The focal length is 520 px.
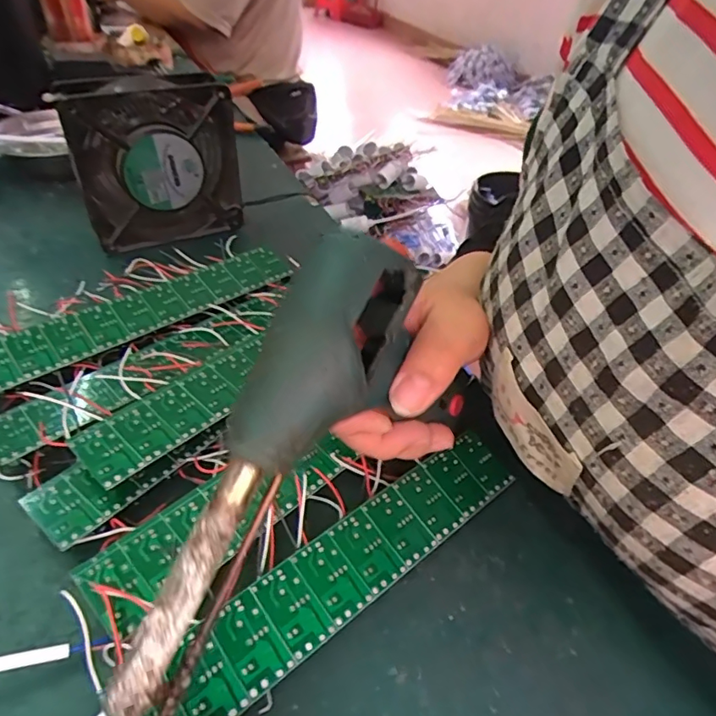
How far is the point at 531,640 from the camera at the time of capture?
0.734ft

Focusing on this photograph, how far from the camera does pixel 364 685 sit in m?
0.207

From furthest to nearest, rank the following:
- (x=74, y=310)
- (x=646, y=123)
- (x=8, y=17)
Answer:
(x=8, y=17)
(x=74, y=310)
(x=646, y=123)

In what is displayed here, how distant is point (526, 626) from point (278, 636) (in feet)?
0.351

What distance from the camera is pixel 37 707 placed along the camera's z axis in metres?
0.194

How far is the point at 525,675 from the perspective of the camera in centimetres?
21.4

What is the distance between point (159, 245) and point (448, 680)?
38.4cm

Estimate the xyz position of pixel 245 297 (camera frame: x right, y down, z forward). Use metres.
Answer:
(-0.077, -0.042, 0.361)

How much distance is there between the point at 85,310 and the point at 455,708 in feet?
0.968

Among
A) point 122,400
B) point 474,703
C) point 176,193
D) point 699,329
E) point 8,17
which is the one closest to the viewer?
point 699,329

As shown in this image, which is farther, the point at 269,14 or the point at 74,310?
the point at 269,14

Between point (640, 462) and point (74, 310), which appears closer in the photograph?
point (640, 462)

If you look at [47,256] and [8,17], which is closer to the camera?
[47,256]

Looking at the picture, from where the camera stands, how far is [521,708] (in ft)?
0.672

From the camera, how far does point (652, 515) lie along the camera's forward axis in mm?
163

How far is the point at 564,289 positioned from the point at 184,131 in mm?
330

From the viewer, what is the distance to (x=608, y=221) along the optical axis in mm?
187

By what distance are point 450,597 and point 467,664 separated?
2.8 cm

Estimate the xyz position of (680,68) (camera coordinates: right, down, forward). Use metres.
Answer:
(0.110, -0.099, 0.179)

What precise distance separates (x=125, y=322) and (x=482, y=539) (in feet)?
0.807

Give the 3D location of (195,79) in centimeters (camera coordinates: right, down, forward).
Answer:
(-12.2, -20.8, 39.3)

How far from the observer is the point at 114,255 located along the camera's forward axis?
0.429 m

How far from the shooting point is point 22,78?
788 mm
